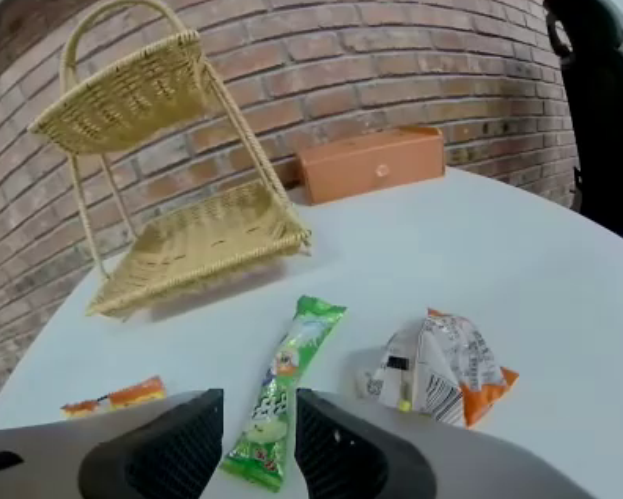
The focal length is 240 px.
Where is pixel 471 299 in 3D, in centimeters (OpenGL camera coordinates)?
(12.2, -3.5, -16.9)

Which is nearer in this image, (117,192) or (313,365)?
(313,365)

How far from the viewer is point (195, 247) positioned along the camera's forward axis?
0.300 m

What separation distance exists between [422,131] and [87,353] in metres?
0.592

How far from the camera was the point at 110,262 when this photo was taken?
0.411 meters

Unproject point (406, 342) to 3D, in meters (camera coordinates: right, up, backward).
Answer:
(0.046, -0.042, -0.107)

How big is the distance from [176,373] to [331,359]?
0.118 m

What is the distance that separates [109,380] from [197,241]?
0.219 meters

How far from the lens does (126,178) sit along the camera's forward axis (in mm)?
394

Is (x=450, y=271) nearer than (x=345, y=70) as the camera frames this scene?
Yes

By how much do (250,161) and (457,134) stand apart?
54.1 centimetres

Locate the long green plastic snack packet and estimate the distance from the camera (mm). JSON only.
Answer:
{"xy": [288, 362], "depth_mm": 122}

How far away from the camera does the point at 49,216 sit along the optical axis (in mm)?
346

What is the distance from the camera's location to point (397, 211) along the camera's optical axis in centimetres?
32.0

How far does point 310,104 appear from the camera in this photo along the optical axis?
46.2 cm

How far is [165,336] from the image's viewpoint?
185 millimetres

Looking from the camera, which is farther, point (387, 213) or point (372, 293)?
point (387, 213)

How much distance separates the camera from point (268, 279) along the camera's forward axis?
0.784 ft
